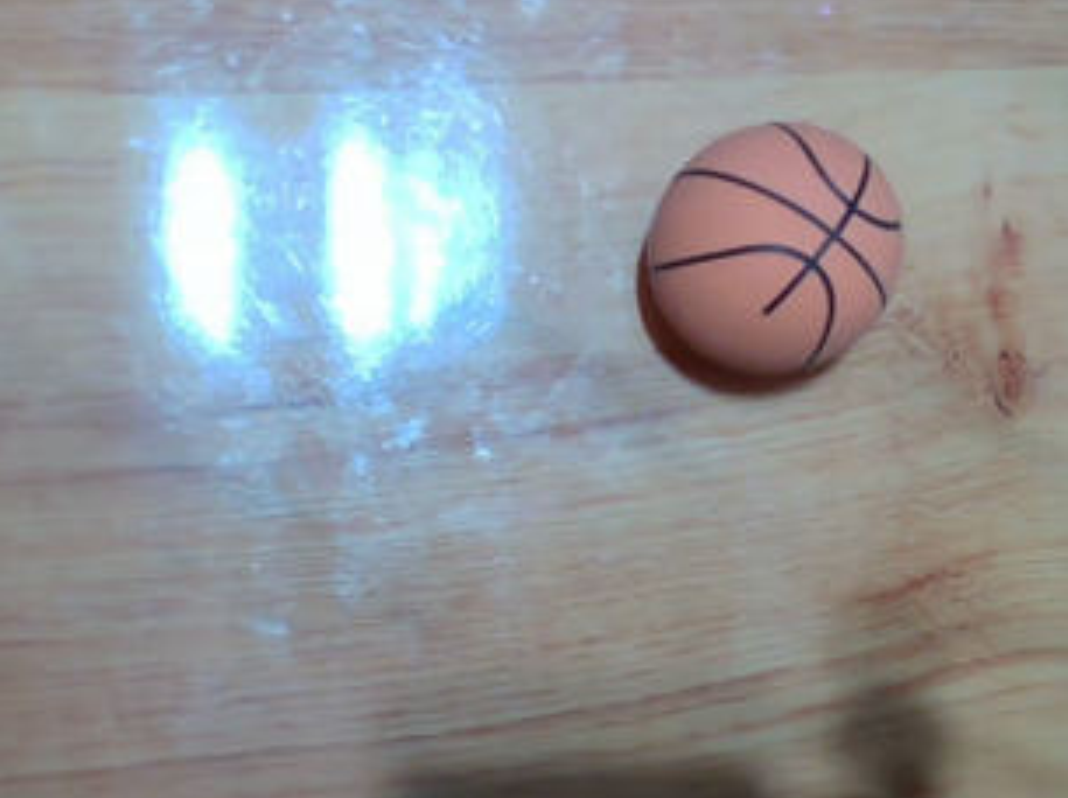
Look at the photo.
**Question:** How wide do my fingers need to spread to hold the small orange basketball in centimetres? Round it. Return JSON.
**Answer:** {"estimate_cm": 6}

**Question:** Depth reading at the small orange basketball in centimetres? Round it. Return JSON.
**Answer:** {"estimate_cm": 37}

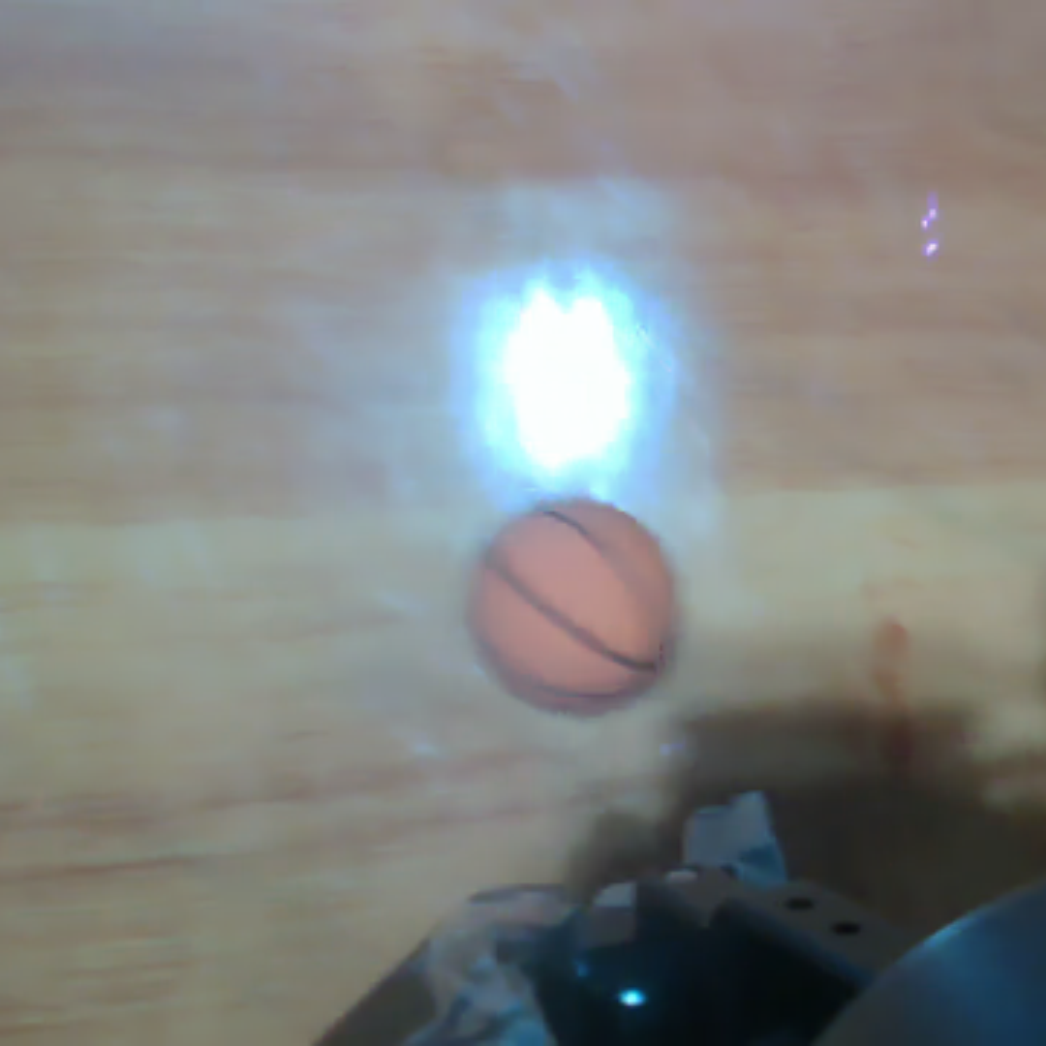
**Question:** Depth reading at the small orange basketball in centimetres? Round it. Return JSON.
**Answer:** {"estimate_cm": 41}

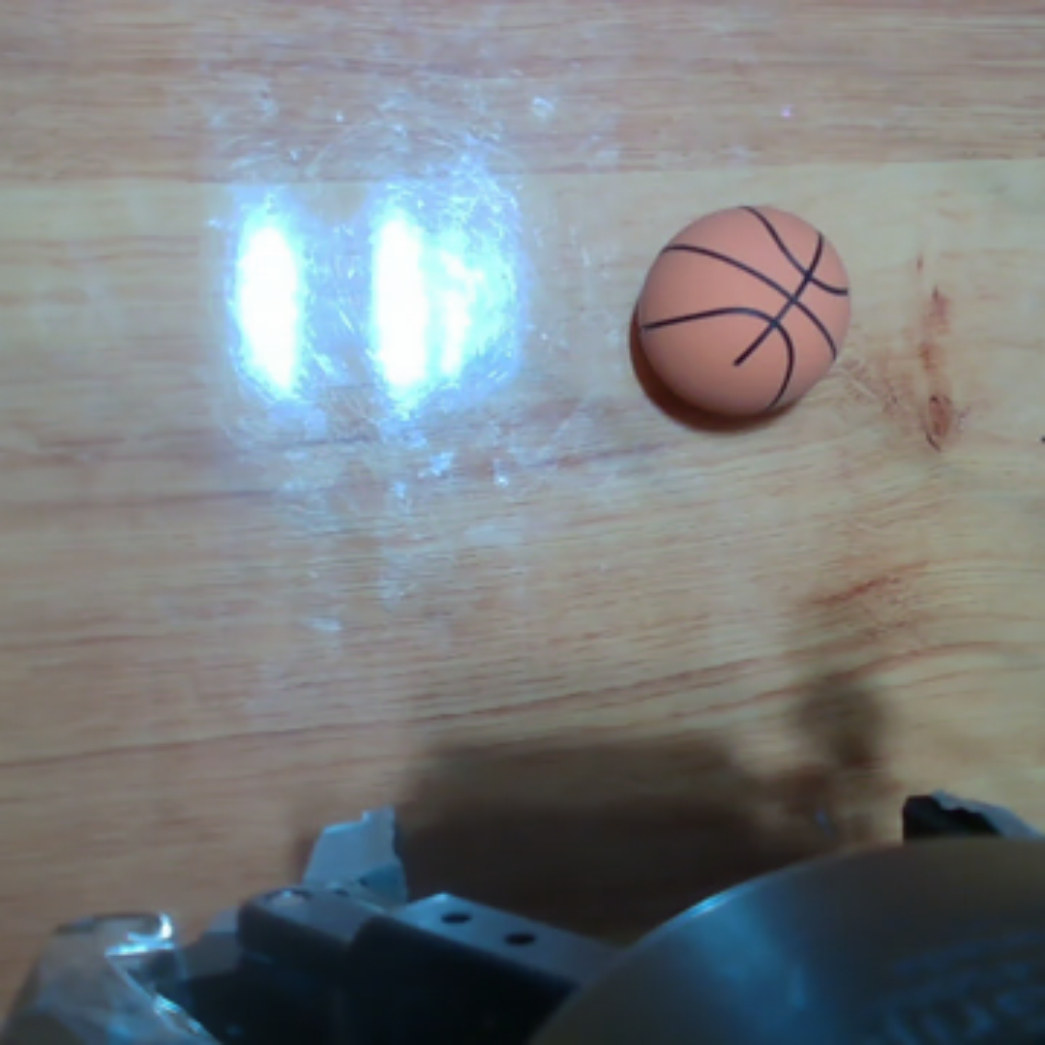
**Question:** Depth reading at the small orange basketball in centimetres? Round it. Return JSON.
**Answer:** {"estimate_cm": 37}

